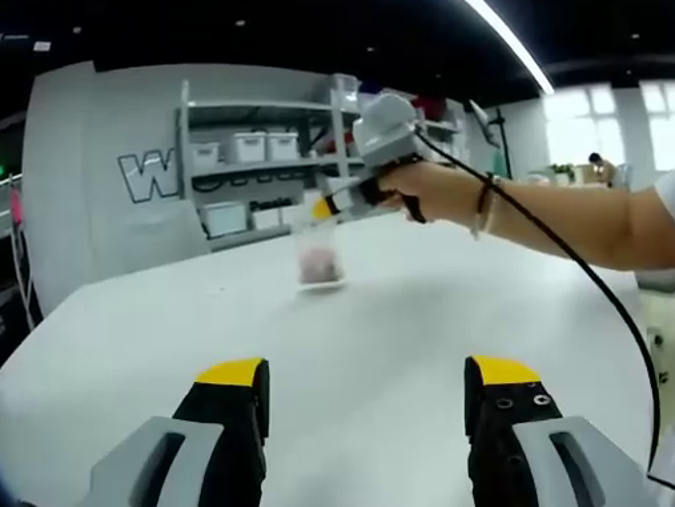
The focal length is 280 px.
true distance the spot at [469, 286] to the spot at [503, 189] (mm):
168
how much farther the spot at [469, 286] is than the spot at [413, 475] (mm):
255
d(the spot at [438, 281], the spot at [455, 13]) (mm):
3667
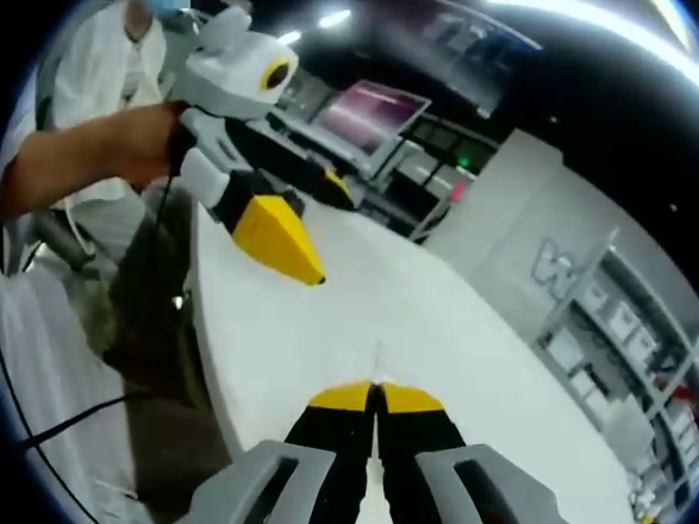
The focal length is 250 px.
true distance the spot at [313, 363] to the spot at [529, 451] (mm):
275
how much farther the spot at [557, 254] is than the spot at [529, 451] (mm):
1468
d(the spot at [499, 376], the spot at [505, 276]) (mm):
1956
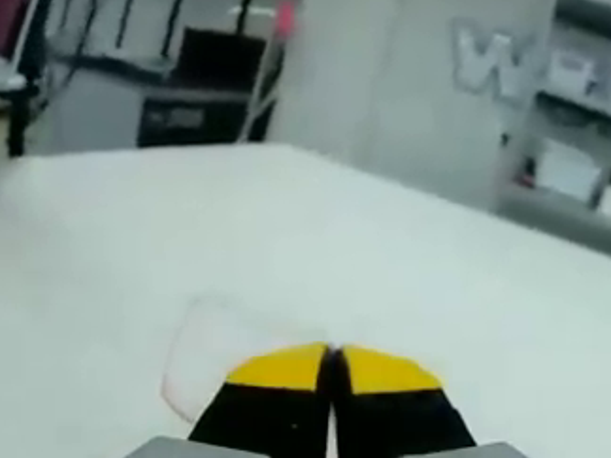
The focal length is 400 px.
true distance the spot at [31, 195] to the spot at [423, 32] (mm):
2066
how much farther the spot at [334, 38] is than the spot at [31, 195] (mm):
1718
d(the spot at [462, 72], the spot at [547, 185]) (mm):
796
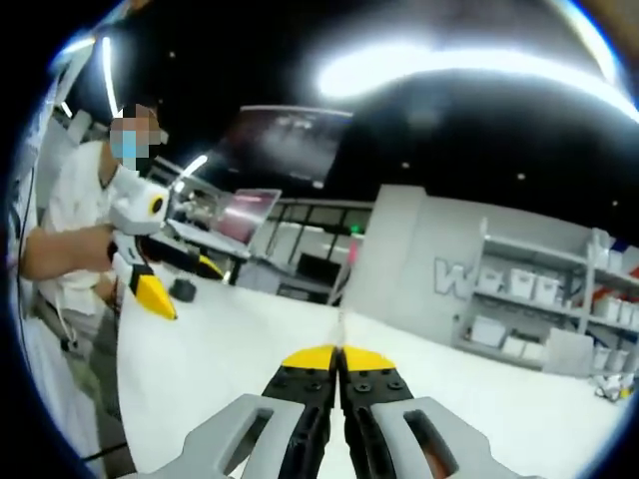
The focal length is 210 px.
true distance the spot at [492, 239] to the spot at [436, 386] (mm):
1568
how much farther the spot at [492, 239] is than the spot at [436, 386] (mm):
1050
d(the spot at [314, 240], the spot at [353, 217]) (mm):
770
